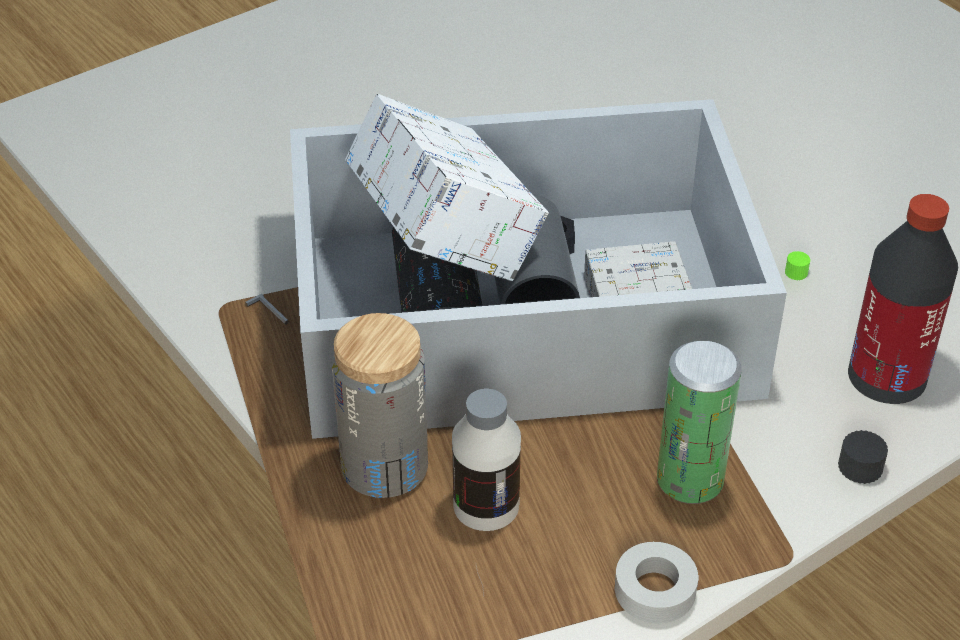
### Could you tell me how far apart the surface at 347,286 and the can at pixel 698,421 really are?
0.39 meters

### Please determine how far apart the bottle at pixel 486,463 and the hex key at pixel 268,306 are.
0.32 meters

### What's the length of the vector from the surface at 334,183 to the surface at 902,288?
0.51 meters

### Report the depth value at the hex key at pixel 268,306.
1.41 meters

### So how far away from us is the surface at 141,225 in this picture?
1.50 meters

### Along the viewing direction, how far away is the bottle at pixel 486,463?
1.18 meters

